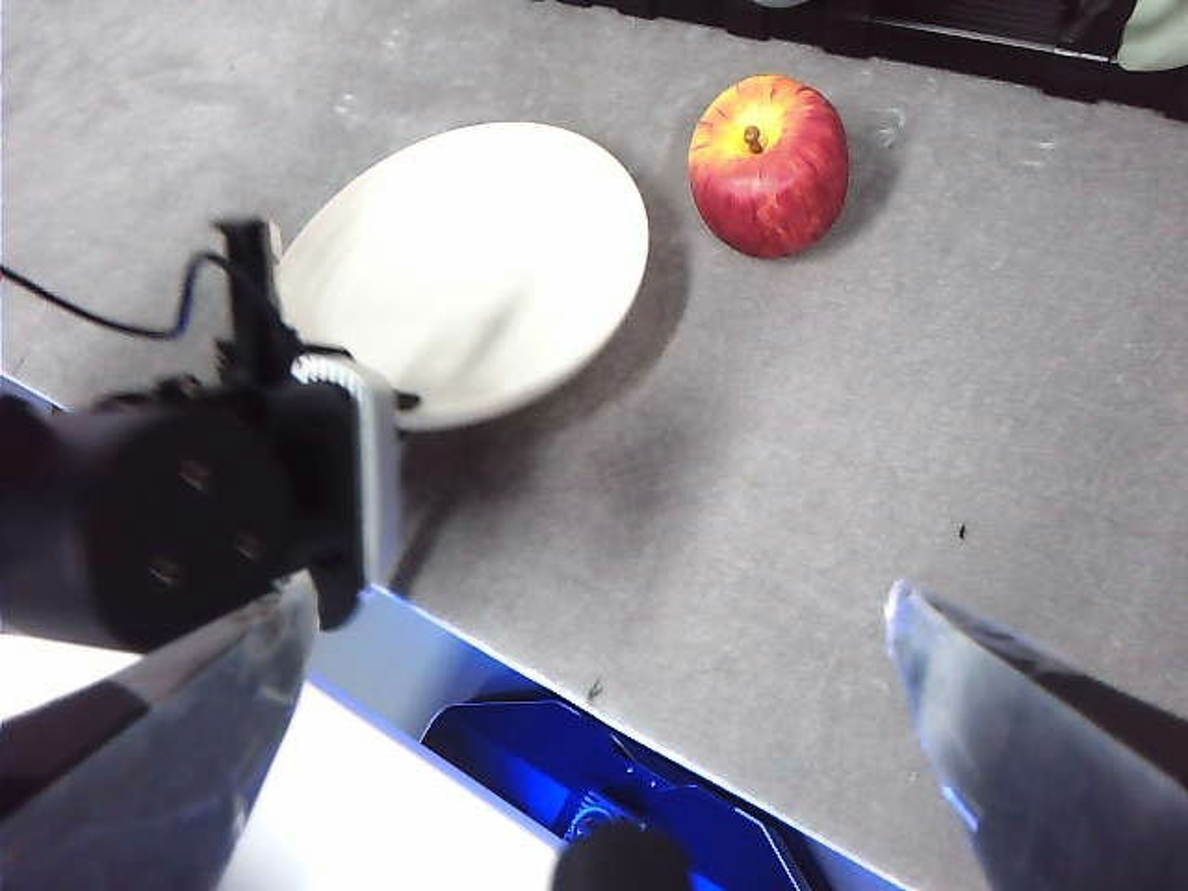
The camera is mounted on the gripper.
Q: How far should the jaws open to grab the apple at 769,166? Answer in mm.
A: 68
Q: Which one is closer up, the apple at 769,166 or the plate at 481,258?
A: apple
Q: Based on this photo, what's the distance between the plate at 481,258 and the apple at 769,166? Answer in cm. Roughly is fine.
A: 17
